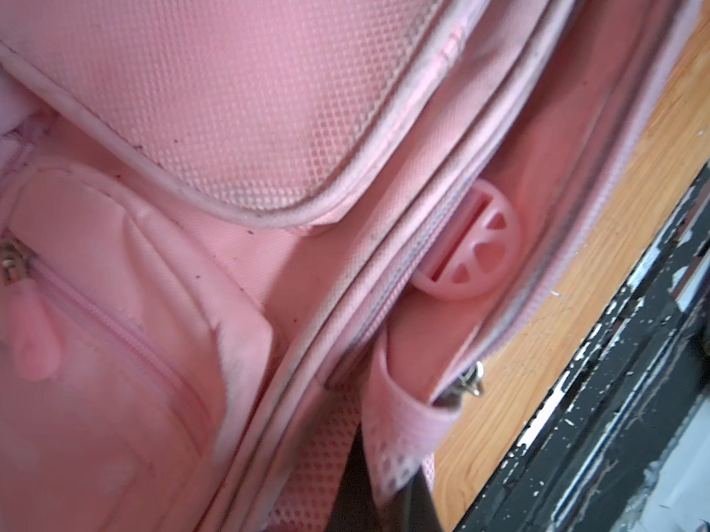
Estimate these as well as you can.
The spot at pixel (565, 396) has a depth from the camera of 0.231m.
The picture puts the spot at pixel (399, 528) at a depth of 0.062m.
Of the spot at pixel (530, 77) and the spot at pixel (597, 304), the more distant from the viewpoint is the spot at pixel (597, 304).
